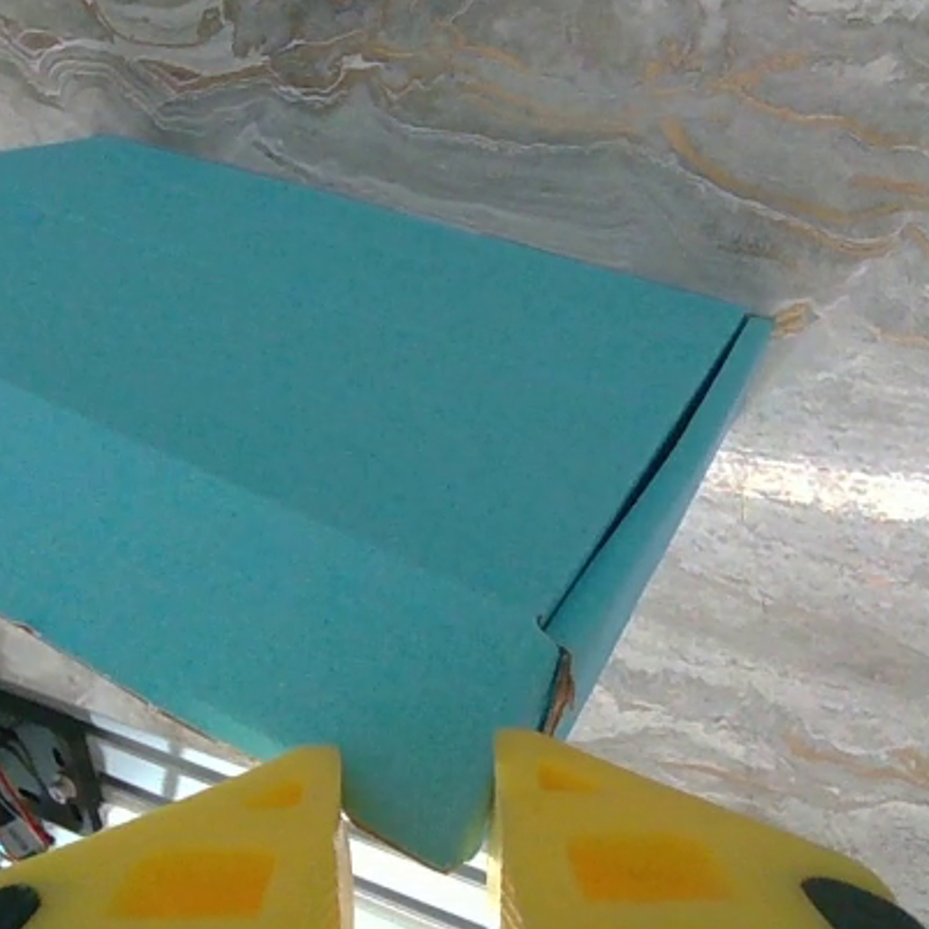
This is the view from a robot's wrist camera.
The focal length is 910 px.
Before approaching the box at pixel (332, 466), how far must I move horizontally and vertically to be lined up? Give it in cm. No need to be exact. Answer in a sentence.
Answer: The end effector points straight at the box at pixel (332, 466) after shifting 1 centimeter left and 2 centimeters up.
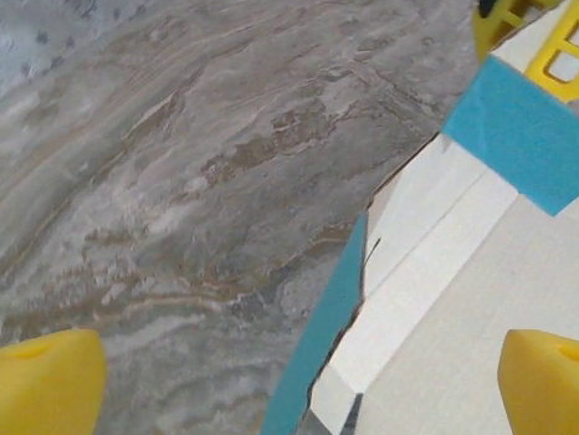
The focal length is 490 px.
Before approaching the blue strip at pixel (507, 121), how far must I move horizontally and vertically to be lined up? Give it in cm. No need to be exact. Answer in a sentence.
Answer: The end effector points straight at the blue strip at pixel (507, 121) after shifting 5 centimeters right and 3 centimeters up.
